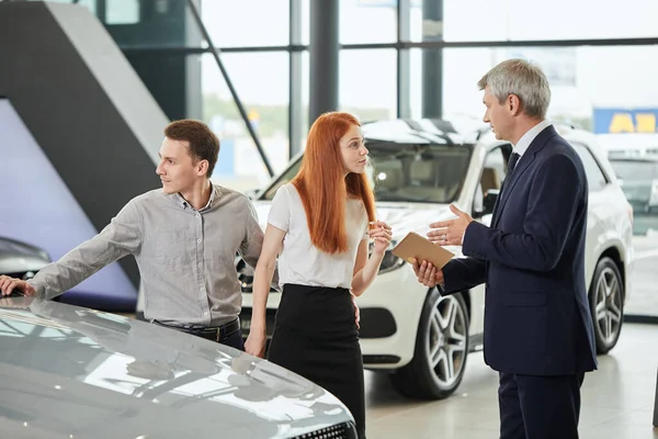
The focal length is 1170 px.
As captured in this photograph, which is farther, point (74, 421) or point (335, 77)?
point (335, 77)

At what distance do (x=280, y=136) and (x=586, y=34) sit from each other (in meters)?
3.54

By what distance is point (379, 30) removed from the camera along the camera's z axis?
12492mm

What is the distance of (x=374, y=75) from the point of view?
12547 mm

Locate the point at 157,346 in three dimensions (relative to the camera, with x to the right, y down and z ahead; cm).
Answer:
(-52, 39, 357)

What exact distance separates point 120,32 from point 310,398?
32.9ft

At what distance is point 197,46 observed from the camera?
512 inches

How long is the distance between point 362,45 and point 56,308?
9033 mm

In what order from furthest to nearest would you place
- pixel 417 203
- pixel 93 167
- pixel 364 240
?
pixel 93 167 > pixel 417 203 > pixel 364 240

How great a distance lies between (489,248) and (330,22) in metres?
8.21

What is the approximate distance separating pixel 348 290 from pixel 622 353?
5.42 metres

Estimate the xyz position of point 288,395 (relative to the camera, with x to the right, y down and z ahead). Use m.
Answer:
(-0.11, 0.50, 3.32)

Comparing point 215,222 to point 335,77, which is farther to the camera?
point 335,77

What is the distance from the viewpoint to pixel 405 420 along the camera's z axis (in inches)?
272

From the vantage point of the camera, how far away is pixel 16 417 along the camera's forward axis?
285 centimetres

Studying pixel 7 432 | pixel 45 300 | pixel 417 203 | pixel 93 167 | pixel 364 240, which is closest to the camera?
pixel 7 432

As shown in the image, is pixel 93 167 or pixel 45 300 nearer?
pixel 45 300

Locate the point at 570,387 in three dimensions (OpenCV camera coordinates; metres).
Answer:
(0.81, 0.56, 3.93)

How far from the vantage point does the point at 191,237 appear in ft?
14.1

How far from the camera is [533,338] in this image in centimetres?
388

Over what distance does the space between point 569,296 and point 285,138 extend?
9.30 meters

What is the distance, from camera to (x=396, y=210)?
7.92 m

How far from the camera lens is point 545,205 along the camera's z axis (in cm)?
379
